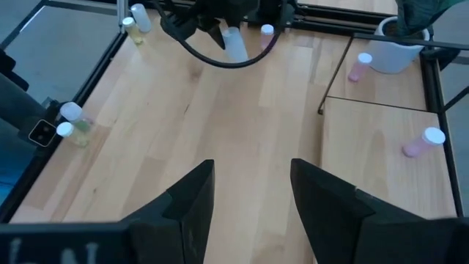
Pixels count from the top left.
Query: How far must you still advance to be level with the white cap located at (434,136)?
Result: 0.22 meters
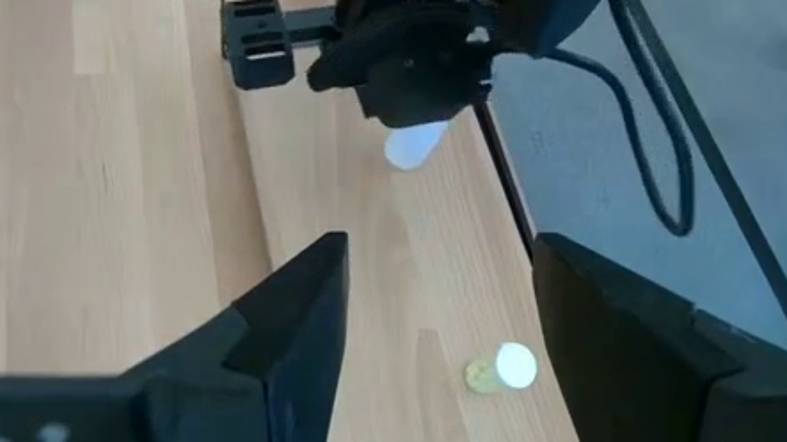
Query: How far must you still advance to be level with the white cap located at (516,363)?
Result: 0.19 meters
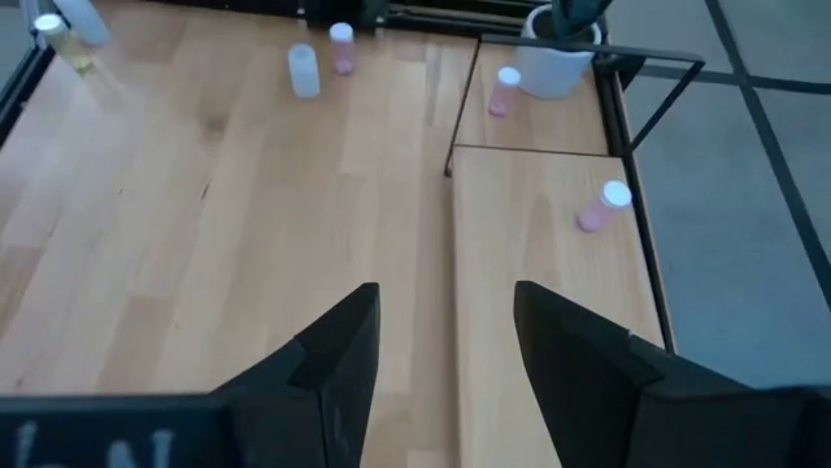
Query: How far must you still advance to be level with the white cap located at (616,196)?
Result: 0.27 meters
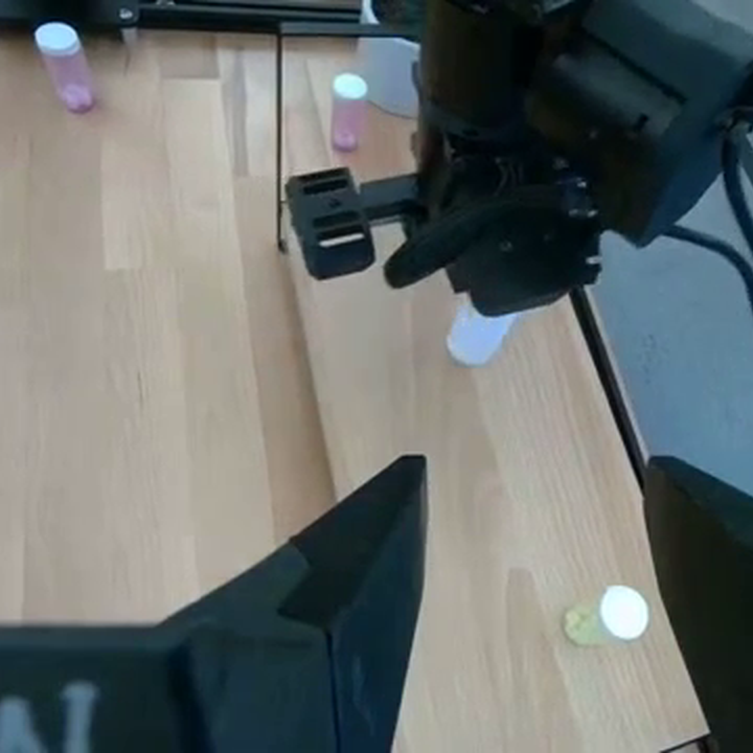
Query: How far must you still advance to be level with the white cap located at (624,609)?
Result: 0.19 meters
